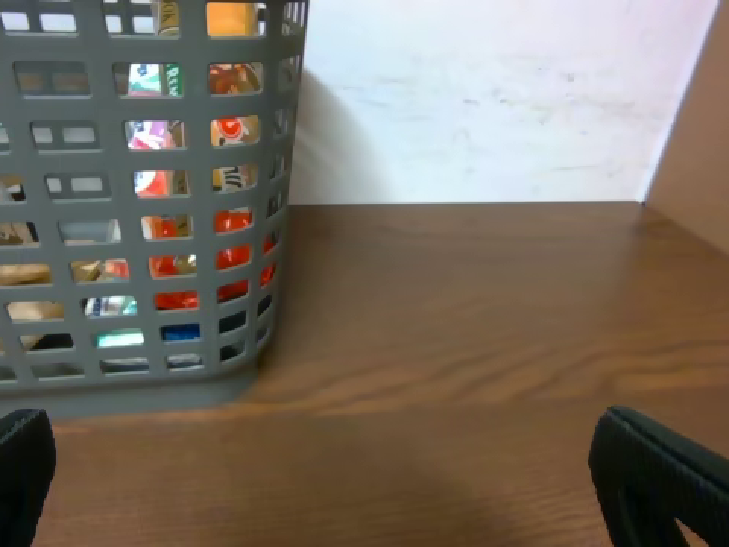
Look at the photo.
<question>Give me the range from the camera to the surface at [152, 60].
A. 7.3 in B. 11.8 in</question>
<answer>A</answer>
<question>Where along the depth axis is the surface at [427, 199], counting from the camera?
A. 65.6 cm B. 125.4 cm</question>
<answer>A</answer>
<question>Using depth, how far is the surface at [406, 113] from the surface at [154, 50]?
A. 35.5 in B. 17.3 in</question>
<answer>B</answer>
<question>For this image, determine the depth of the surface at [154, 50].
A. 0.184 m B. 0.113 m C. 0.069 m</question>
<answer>A</answer>
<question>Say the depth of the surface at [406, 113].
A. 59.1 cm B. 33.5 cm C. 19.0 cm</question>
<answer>A</answer>
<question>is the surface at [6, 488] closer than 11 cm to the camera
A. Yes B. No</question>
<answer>A</answer>
